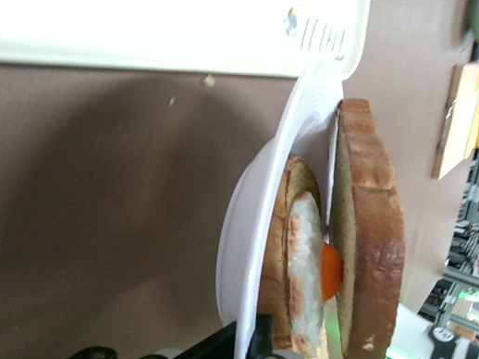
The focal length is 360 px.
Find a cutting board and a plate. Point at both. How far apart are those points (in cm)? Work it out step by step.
Cutting board: at (467, 94), depth ~ 79.7 cm
Plate: at (237, 240), depth ~ 15.6 cm
Difference across the image ~ 53.3 cm
Depth difference = 79.7 - 15.6 = 64.1 cm
Distance = sqrt(difference across the image**2 + depth difference**2) = sqrt(53.3**2 + 64.1**2) = 83.4 cm
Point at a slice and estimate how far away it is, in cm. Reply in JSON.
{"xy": [366, 230], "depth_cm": 14.3}
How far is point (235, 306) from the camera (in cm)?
14.9
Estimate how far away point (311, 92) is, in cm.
17.3
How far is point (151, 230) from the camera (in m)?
0.224
